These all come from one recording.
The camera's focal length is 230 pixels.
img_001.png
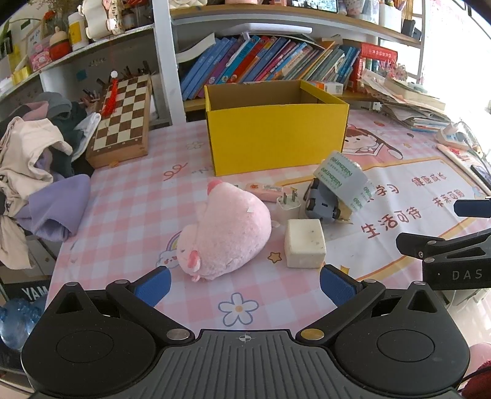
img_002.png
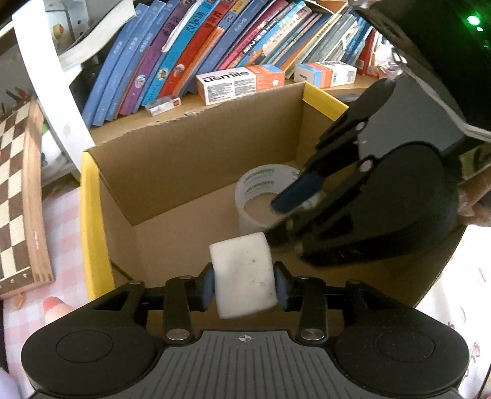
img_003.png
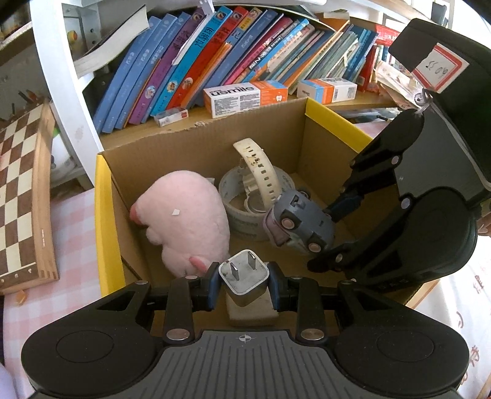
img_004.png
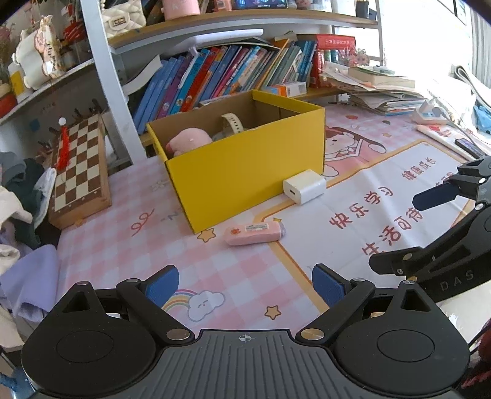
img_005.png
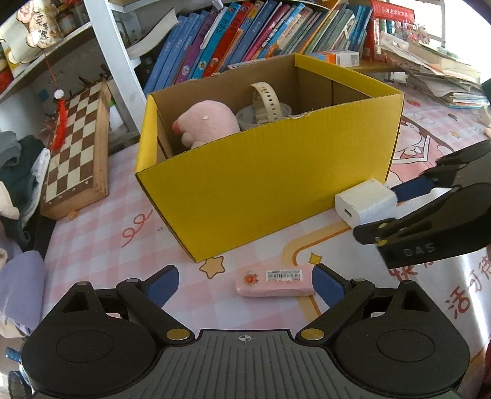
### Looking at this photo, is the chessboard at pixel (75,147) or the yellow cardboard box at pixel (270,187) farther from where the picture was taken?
chessboard

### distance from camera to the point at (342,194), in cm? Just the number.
20.8

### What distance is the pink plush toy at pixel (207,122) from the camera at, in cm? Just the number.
26.7

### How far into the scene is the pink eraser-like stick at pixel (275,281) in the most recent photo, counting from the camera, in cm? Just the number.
17.6

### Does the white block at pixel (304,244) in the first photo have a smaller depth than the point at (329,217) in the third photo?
no

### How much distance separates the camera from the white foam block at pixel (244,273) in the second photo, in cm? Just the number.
13.8

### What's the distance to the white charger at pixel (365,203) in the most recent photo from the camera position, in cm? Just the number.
19.2

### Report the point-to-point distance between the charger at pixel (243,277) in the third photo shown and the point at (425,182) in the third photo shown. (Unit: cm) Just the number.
12.3

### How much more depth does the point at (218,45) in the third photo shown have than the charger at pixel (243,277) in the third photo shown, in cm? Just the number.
18.2

